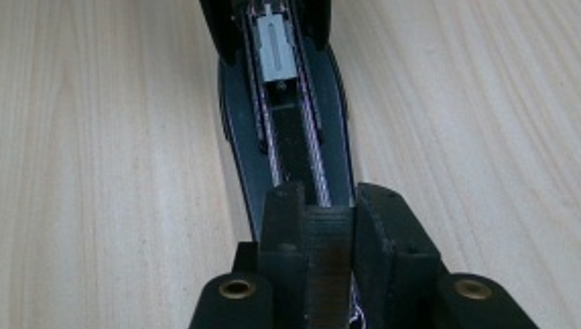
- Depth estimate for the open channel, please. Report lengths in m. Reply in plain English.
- That's 0.162 m.
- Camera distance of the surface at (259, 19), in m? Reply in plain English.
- It's about 0.165 m away.
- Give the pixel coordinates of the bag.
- No bag in view, so I can't say.
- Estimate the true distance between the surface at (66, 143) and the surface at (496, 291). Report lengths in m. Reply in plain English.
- I get 0.192 m.
